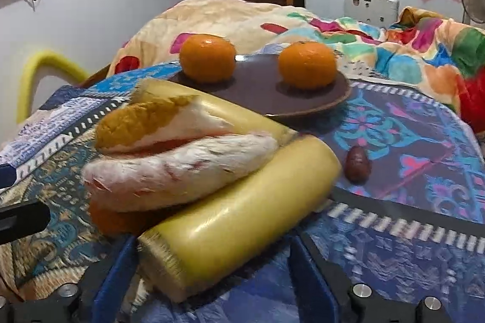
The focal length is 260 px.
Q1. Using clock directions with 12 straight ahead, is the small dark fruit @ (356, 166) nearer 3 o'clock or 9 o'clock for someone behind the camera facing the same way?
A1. 3 o'clock

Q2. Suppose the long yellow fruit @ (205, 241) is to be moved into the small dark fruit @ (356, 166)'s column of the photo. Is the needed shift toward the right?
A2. yes

